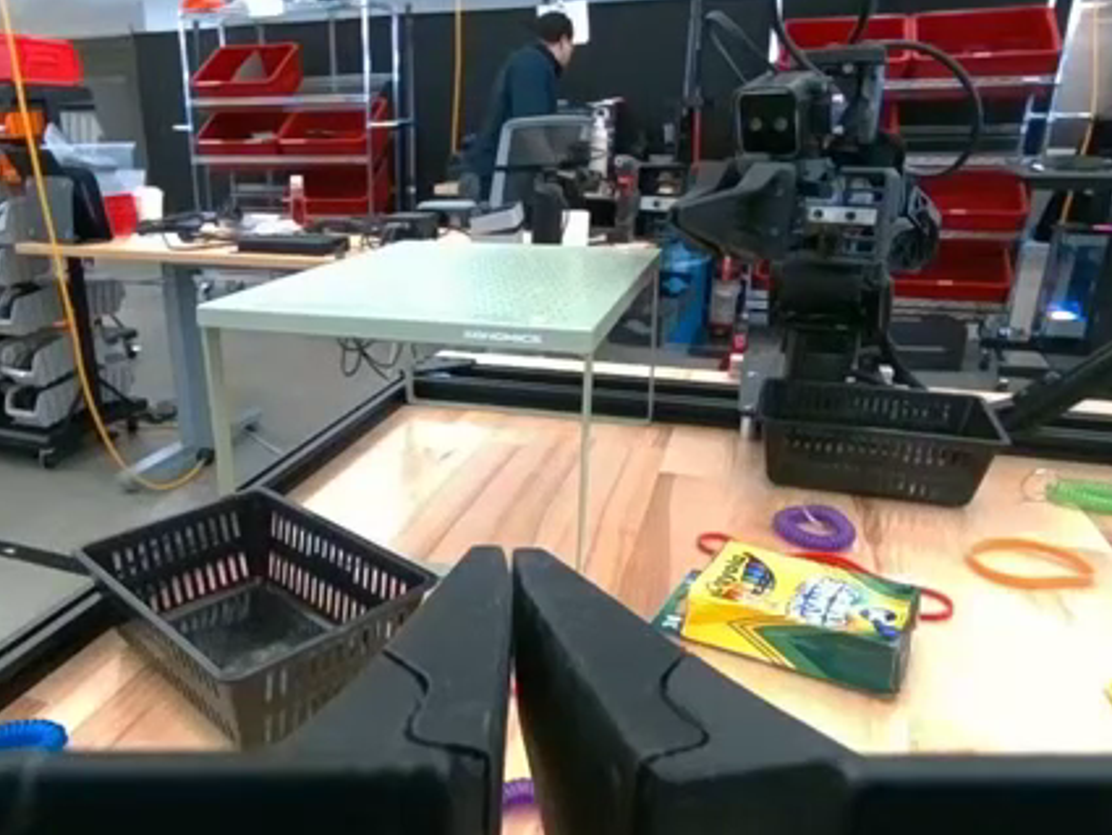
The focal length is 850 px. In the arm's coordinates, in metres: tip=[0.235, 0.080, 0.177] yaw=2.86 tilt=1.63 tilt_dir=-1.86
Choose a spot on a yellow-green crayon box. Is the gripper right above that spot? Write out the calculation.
Yellow-green crayon box: pixel (822, 619)
Where the gripper would land: below the picture
Error right in the picture: about 0.167 m
Error up in the picture: about 0.262 m
Picture right, in the arm's axes = (cos(yaw), sin(yaw)) = (cos(2.86), sin(2.86)) = (-0.961, 0.278)
Picture up, in the arm's axes = (-sin(yaw), cos(yaw)) = (-0.278, -0.961)
Move = error right * picture right + error up * picture up = 0.167 * (-0.961, 0.278) + 0.262 * (-0.278, -0.961) = (-0.233, -0.205) m
Goal = tip + move = (0.235, 0.080) + (-0.233, -0.205) = (0.002, -0.125) m
Distance to move = sqrt((-0.233)^2 + (-0.205)^2) = 0.310 m
Lined up (within 0.02 m)? 0.310 >= 0.02, so no
